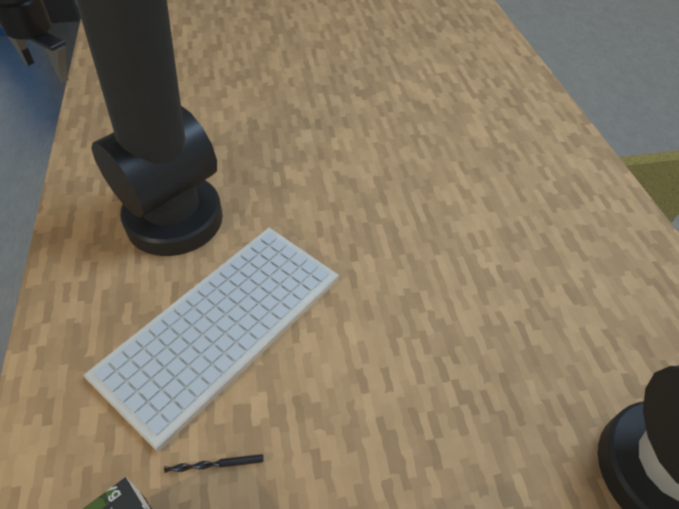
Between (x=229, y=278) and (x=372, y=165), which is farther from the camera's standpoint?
(x=372, y=165)

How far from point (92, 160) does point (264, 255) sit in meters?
0.357

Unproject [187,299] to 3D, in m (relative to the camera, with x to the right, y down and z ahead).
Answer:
(-0.192, 0.056, 0.663)

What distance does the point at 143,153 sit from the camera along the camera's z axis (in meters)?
0.611

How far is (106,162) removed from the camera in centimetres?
63.7

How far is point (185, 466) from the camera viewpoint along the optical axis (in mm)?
545

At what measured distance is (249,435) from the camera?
575 mm

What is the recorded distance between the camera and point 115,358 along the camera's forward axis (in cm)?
60.9

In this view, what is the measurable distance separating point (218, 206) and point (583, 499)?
56.8 centimetres

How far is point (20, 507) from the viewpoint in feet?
1.713

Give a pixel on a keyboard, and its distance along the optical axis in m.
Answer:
(209, 336), 0.631 m

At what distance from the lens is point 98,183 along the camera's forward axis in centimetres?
81.2

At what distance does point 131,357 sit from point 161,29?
1.179 feet

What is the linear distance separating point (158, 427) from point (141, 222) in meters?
0.288

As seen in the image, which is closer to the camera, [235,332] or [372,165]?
[235,332]

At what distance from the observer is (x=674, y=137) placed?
1983 millimetres

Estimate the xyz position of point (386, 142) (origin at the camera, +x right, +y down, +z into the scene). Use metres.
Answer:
(0.080, -0.192, 0.897)

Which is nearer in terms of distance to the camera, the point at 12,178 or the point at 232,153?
the point at 232,153
